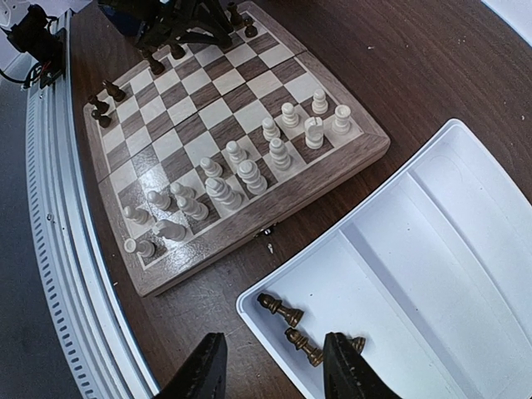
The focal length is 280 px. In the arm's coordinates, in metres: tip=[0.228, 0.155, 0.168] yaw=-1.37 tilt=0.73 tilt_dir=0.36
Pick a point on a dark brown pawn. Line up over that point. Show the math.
Dark brown pawn: pixel (293, 316)
Spot straight below the gripper: (298, 311)
Offset right in the picture ≈ -0.005 m
Offset up in the picture ≈ -0.004 m
Picture right, in the arm's axes = (cos(yaw), sin(yaw)) = (cos(-1.37), sin(-1.37)) = (0.199, -0.980)
Picture up, in the arm's axes = (-sin(yaw), cos(yaw)) = (0.980, 0.199)
Move = offset right · picture right + offset up · picture up = -0.005 · (0.199, -0.980) + (-0.004) · (0.980, 0.199) = (-0.005, 0.004) m
Goal = tip + move = (0.228, 0.155) + (-0.005, 0.004) = (0.223, 0.159) m
Distance to move = √((-0.005)² + 0.004²) = 0.006 m
Lined up to begin with (within 0.02 m)? 0.006 < 0.02, so yes
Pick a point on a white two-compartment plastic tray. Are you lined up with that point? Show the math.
White two-compartment plastic tray: pixel (421, 273)
Spot straight below the gripper: (298, 311)
Offset right in the picture ≈ 0.116 m
Offset up in the picture ≈ 0.024 m
Picture right, in the arm's axes = (cos(yaw), sin(yaw)) = (cos(-1.37), sin(-1.37)) = (0.199, -0.980)
Picture up, in the arm's axes = (-sin(yaw), cos(yaw)) = (0.980, 0.199)
Move = offset right · picture right + offset up · picture up = 0.116 · (0.199, -0.980) + 0.024 · (0.980, 0.199) = (0.047, -0.109) m
Goal = tip + move = (0.228, 0.155) + (0.047, -0.109) = (0.275, 0.046) m
Distance to move = √(0.047² + (-0.109)²) = 0.119 m
Lined up (within 0.02 m)? 0.119 ≥ 0.02, so no
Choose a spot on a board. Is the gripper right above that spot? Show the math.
Board: pixel (178, 116)
Spot straight below the gripper: (298, 311)
Offset right in the picture ≈ -0.123 m
Offset up in the picture ≈ 0.198 m
Picture right, in the arm's axes = (cos(yaw), sin(yaw)) = (cos(-1.37), sin(-1.37)) = (0.199, -0.980)
Picture up, in the arm's axes = (-sin(yaw), cos(yaw)) = (0.980, 0.199)
Move = offset right · picture right + offset up · picture up = -0.123 · (0.199, -0.980) + 0.198 · (0.980, 0.199) = (0.170, 0.160) m
Goal = tip + move = (0.228, 0.155) + (0.170, 0.160) = (0.398, 0.315) m
Distance to move = √(0.170² + 0.160²) = 0.233 m
Lined up (within 0.02 m)? 0.233 ≥ 0.02, so no
